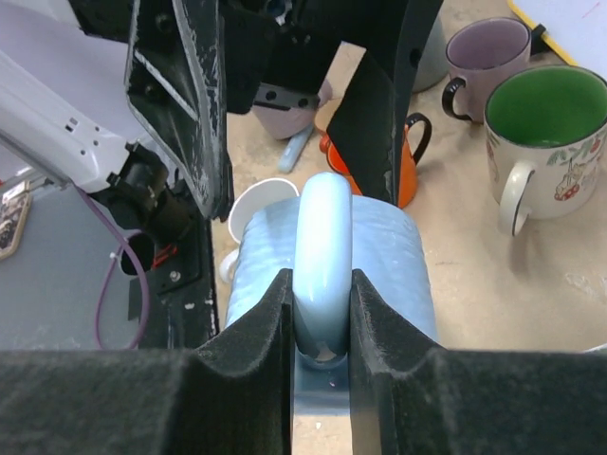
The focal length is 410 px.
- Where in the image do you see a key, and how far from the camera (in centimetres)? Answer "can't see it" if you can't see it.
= can't see it
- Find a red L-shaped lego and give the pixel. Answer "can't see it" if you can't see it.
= can't see it
- Give me the range from the camera to the green-lined mug. Measure in centimetres. No need to be exact. Number only. Answer "can't see it" if you can't see it.
= 39
